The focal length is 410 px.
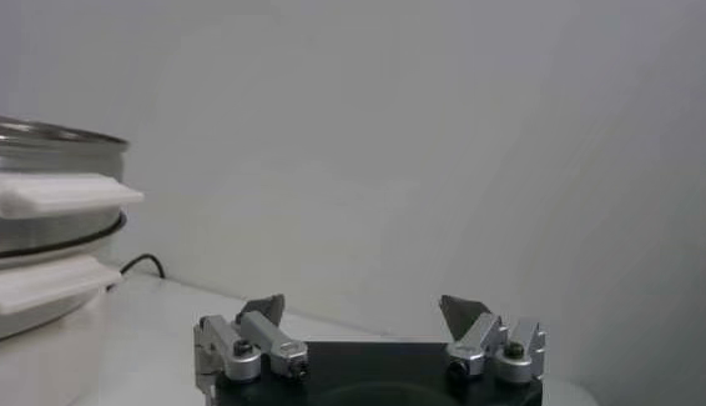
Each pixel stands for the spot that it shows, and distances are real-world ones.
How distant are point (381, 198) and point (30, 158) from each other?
1.308 ft

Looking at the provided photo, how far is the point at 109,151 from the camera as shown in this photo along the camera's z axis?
29.8 centimetres

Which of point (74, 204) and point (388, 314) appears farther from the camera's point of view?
point (388, 314)

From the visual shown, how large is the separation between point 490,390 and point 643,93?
1.600 feet

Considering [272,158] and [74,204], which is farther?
[272,158]

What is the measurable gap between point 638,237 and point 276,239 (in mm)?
471

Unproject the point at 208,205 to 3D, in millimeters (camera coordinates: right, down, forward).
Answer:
(-221, 4, 621)

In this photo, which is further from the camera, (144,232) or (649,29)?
(144,232)

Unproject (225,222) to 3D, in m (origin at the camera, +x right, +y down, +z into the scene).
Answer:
(-0.195, 0.030, 0.617)

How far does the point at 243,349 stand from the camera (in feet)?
0.481

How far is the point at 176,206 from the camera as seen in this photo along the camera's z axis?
63.3 centimetres

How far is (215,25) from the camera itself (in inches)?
23.48

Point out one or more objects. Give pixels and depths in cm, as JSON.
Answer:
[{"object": "steamer", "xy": [15, 211], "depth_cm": 21.7}]

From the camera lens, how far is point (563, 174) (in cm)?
51.1

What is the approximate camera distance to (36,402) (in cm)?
28.0

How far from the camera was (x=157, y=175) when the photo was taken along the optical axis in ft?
2.083

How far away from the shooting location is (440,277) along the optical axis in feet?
1.821

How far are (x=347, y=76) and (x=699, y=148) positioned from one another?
1.410 feet
